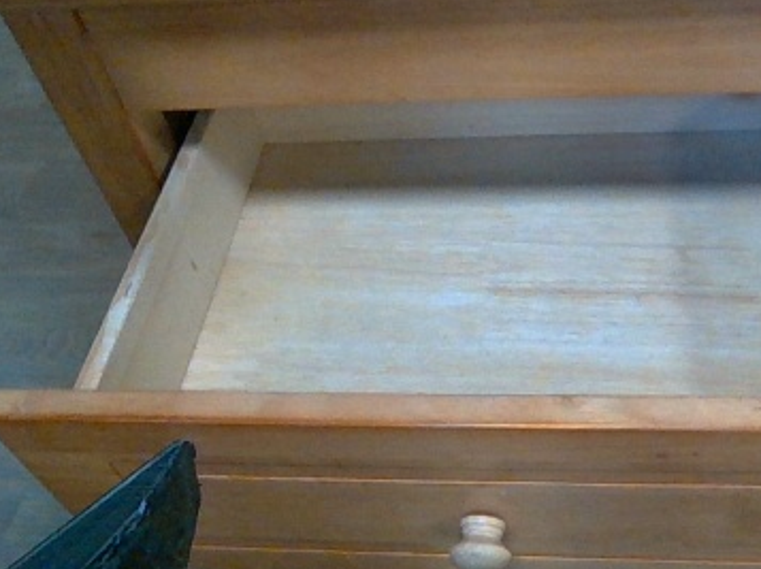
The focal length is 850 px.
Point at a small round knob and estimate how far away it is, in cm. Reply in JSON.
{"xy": [482, 555], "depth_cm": 32.8}
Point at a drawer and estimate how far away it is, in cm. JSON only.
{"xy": [600, 331], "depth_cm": 43.8}
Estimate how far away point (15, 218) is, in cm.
101.4
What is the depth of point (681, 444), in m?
0.285
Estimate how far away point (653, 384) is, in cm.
41.4
